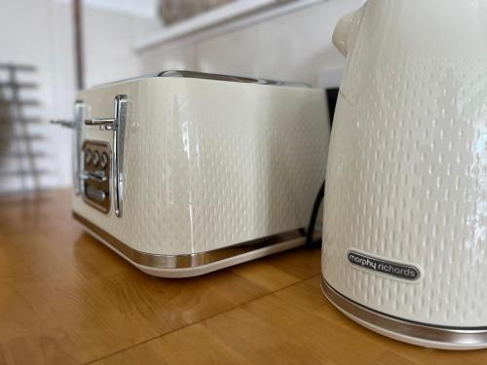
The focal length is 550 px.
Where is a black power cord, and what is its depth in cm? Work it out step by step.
Pixel: (315, 215)
Edges: (307, 245), (323, 181)
Span in pixels = sqrt((323 - 307)^2 + (245 - 181)^2) = 66 px
Actual span: about 9.8 cm
Depth = focal length * actual span / span in pixels = 550 * 9.8 / 66 = 81.7 cm
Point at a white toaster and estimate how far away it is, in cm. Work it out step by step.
Pixel: (199, 168)
Edges: (74, 178), (325, 157)
Span in pixels = sqrt((325 - 74)^2 + (178 - 157)^2) = 252 px
Actual span: about 32.4 cm
Depth = focal length * actual span / span in pixels = 550 * 32.4 / 252 = 70.7 cm
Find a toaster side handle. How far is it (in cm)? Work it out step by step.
Pixel: (116, 146)
Edges: (115, 96), (119, 216)
Span in pixels = sqrt((119 - 115)^2 + (216 - 96)^2) = 120 px
Actual span: about 15.3 cm
Depth = focal length * actual span / span in pixels = 550 * 15.3 / 120 = 70.1 cm
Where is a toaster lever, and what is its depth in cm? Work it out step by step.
Pixel: (102, 123)
Edges: (85, 121), (115, 124)
Span in pixels = sqrt((115 - 85)^2 + (124 - 121)^2) = 30 px
Actual span: about 3.9 cm
Depth = focal length * actual span / span in pixels = 550 * 3.9 / 30 = 71.5 cm
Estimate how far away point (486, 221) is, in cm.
52.8
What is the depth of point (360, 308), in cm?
58.1
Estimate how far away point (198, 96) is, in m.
0.667
